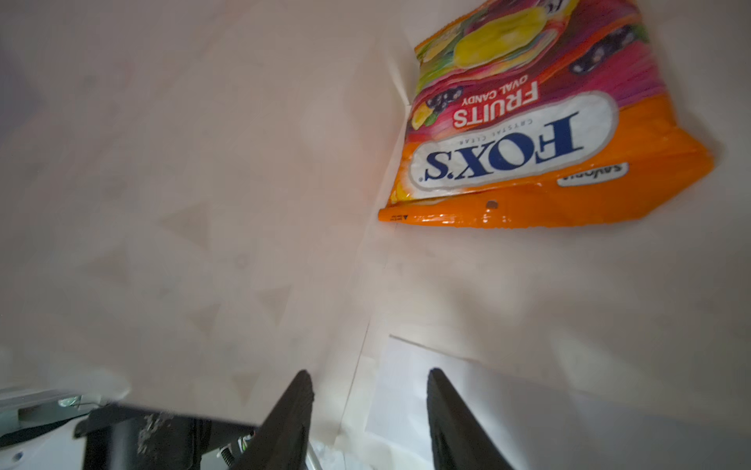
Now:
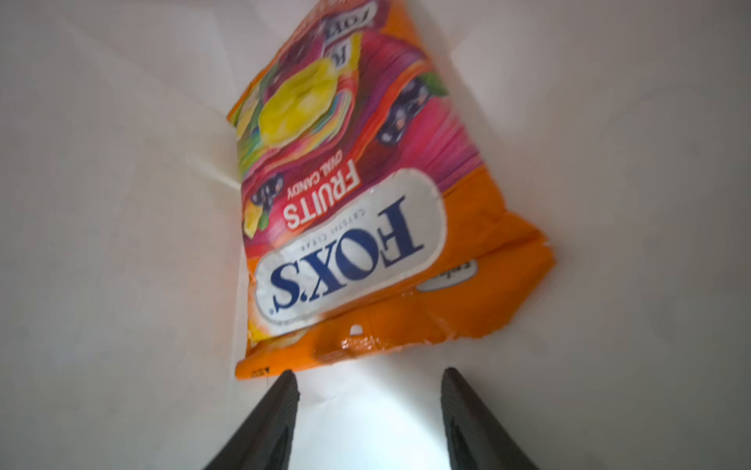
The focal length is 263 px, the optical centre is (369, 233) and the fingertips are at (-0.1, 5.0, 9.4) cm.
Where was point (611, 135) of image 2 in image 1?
out of view
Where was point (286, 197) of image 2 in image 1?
[460, 103]
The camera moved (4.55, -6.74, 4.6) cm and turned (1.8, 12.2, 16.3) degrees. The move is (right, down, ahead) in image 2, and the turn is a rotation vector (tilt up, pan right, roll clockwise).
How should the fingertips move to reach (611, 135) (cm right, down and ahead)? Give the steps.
Match in image 1: out of view, so can't triangulate
Estimated depth: about 9.4 cm
Right of the camera: about 8.7 cm
Down from the camera: about -3.3 cm
From the fingertips = (right, down, depth) - fingertips = (8.7, -3.3, 9.4) - (-0.1, 5.0, 9.4) = (8.8, -8.3, 0.0) cm
Between the fingers? no
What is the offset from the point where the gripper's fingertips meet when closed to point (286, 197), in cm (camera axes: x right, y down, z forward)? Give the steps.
Match in image 1: (460, 103)
Lens distortion: small, but non-square pixels can throw off triangulation
Estimated depth: about 12.3 cm
Right of the camera = (x - centre x) * depth / focal length = (286 - 369) * 12.3 / 263 = -3.9 cm
Down from the camera = (y - centre y) * depth / focal length = (197 - 233) * 12.3 / 263 = -1.7 cm
From the fingertips = (right, down, depth) - fingertips = (-3.9, -1.7, 12.3) - (-0.1, 5.0, 9.4) = (-3.8, -6.7, 2.9) cm
Between the fingers? no
